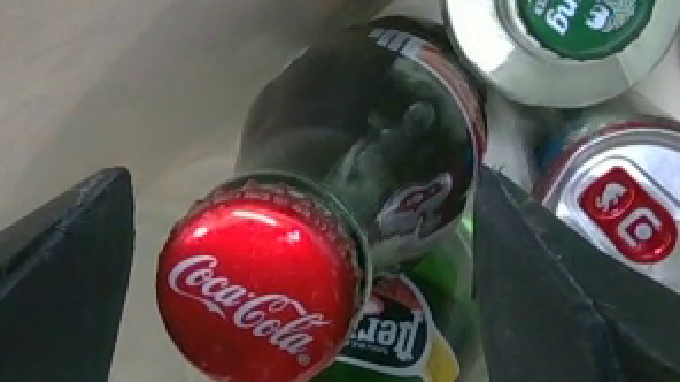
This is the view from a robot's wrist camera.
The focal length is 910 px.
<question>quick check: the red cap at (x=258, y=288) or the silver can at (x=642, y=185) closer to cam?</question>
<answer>The red cap sits closer.</answer>
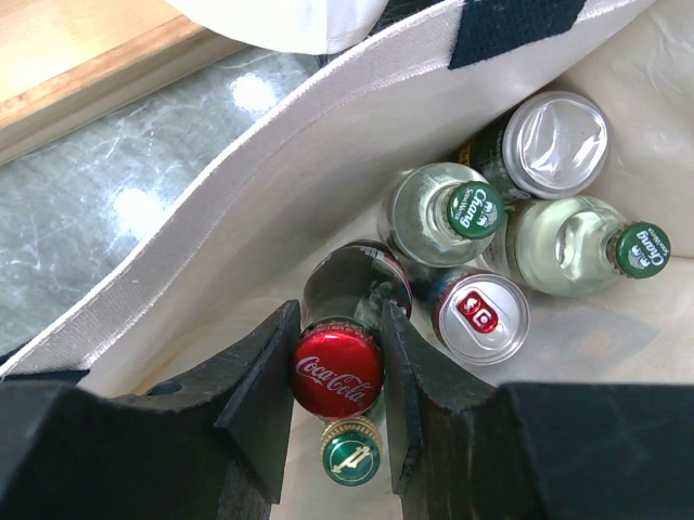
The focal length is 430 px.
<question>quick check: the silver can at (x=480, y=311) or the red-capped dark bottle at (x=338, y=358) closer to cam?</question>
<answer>The red-capped dark bottle sits closer.</answer>
